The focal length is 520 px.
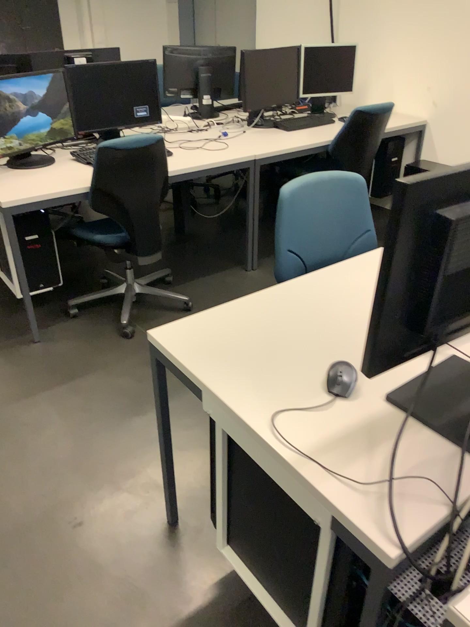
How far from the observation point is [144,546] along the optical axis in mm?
1622

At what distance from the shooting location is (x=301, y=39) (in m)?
4.40

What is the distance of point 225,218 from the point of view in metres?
4.12

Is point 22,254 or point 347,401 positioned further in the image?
point 22,254

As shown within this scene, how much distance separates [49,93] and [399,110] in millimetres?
2533

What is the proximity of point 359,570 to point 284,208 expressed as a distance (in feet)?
3.56

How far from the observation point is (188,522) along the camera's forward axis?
170 cm

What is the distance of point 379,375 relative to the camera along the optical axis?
1.19m

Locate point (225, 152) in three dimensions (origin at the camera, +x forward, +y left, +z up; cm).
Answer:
(306, 5, 91)

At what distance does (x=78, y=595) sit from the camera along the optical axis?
149 cm

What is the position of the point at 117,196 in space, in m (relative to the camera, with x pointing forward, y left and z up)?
(2.44, 0.55, 0.52)

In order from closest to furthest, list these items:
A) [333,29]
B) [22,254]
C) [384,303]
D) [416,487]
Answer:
1. [384,303]
2. [416,487]
3. [22,254]
4. [333,29]

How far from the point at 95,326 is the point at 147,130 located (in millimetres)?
1284

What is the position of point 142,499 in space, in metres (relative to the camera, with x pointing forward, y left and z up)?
(1.77, 0.31, -0.66)

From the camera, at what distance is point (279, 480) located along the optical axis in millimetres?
1006

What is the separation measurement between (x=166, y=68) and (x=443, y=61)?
1.94 meters

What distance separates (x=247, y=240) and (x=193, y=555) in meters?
1.98

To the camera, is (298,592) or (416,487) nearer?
(416,487)

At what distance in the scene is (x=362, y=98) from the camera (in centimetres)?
416

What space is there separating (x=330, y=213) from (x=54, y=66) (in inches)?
87.6

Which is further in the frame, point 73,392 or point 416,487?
point 73,392

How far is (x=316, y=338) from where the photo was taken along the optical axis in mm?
1319

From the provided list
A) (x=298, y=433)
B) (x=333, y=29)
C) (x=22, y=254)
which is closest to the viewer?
(x=298, y=433)
